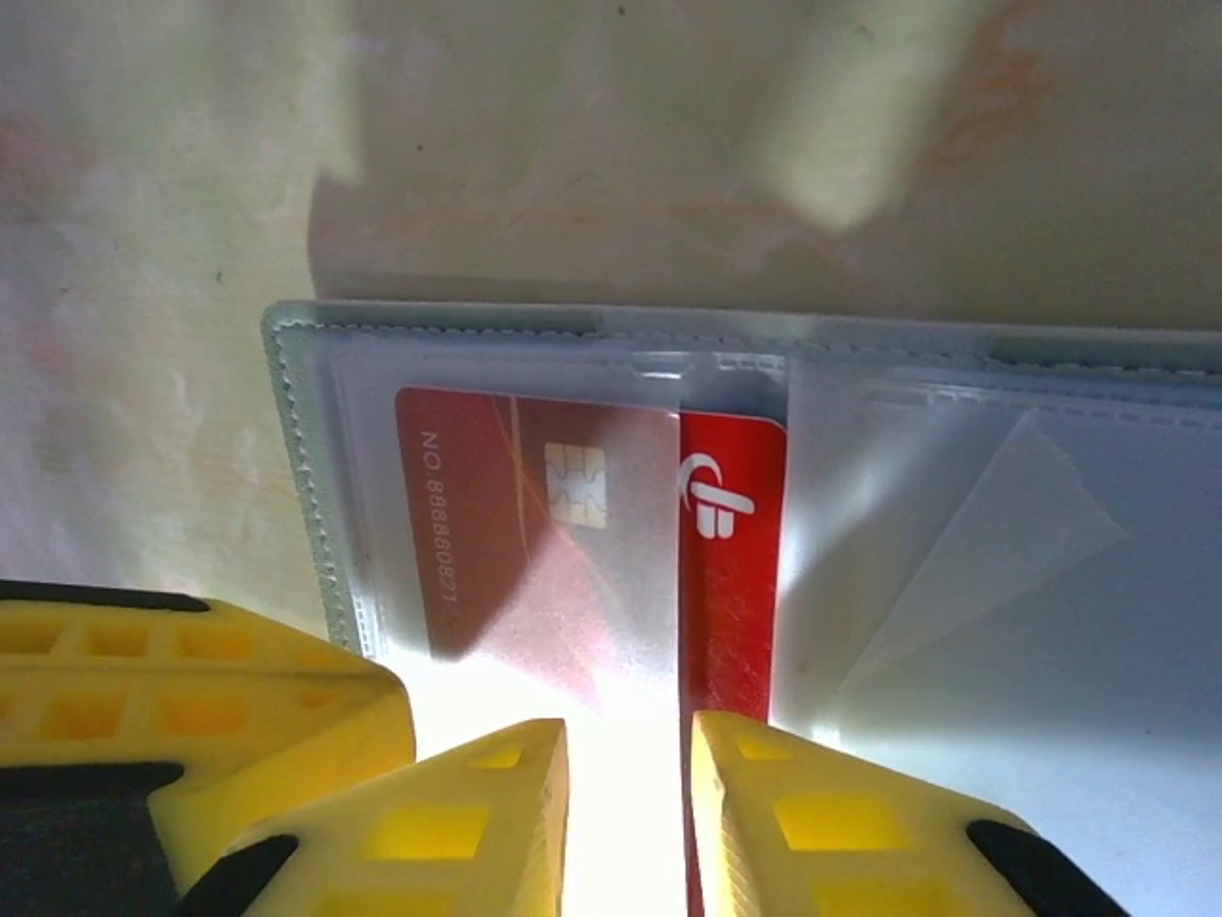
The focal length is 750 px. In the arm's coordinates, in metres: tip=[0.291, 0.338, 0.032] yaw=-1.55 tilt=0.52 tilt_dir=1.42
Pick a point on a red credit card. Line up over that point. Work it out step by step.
Red credit card: pixel (732, 556)
Spot straight below the gripper: (667, 702)
Offset right in the image ~ 0.010 m
Offset up in the image ~ 0.025 m
Image right, in the arm's axes = (cos(yaw), sin(yaw)) = (cos(-1.55), sin(-1.55)) = (0.021, -1.000)
Image up, in the arm's axes = (-sin(yaw), cos(yaw)) = (1.000, 0.021)
Move = offset right * image right + offset up * image up = 0.010 * (0.021, -1.000) + 0.025 * (1.000, 0.021) = (0.025, -0.009) m
Goal = tip + move = (0.291, 0.338) + (0.025, -0.009) = (0.316, 0.329) m
Length of the move = sqrt(0.025**2 + (-0.009)**2) = 0.027 m
Lined up already (within 0.02 m)? 0.027 >= 0.02, so no
